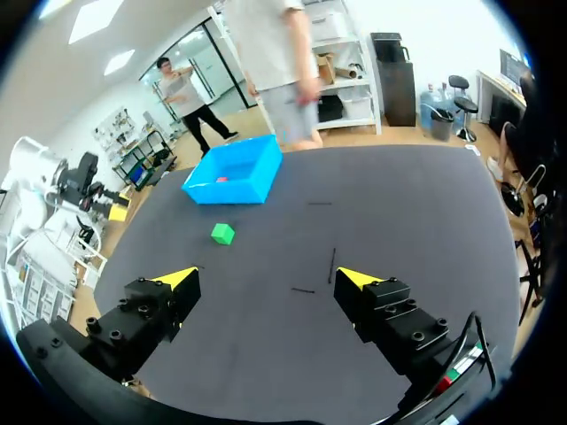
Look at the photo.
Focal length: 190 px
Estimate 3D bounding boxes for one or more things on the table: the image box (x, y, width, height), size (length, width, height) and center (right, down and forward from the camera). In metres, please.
1. green cube: [211, 223, 24, 22], [0.034, 0.033, 0.027], [-0.118, 0.047, 0.359] m

